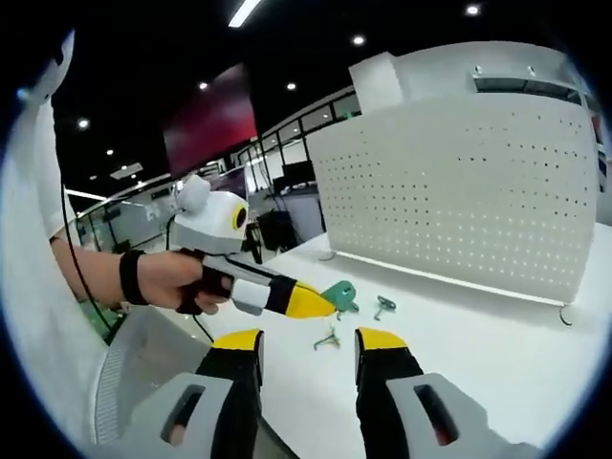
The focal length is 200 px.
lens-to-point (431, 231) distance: 36.2 cm
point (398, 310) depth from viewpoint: 33.5 cm
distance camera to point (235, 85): 55.6 cm
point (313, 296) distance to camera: 17.7 cm
